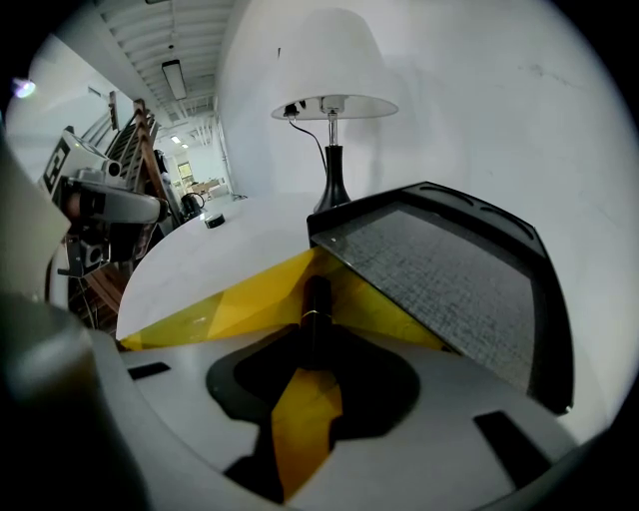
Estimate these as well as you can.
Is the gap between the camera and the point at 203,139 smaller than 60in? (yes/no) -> no
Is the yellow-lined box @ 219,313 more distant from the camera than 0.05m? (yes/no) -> yes
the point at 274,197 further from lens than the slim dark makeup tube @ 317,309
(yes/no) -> yes
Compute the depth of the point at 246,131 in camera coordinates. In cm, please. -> approx. 97.0cm
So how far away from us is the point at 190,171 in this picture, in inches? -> approx. 124.7in
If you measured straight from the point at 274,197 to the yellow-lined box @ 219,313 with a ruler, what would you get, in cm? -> approx. 41.7cm
